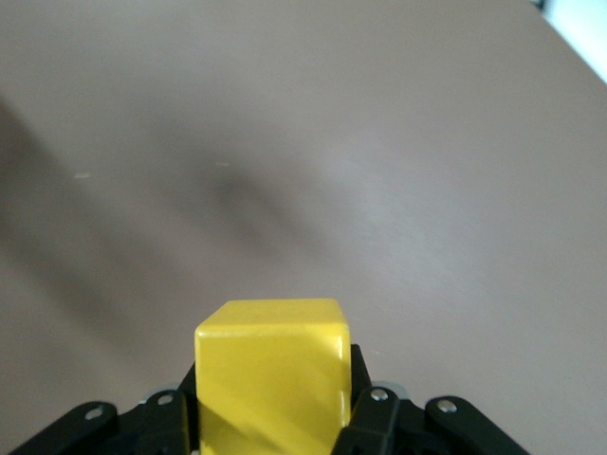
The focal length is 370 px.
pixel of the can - Not in the image
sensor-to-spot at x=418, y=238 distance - 36.9 centimeters
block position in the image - x=273, y=371
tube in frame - No
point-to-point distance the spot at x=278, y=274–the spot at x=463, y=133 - 23.2 centimeters
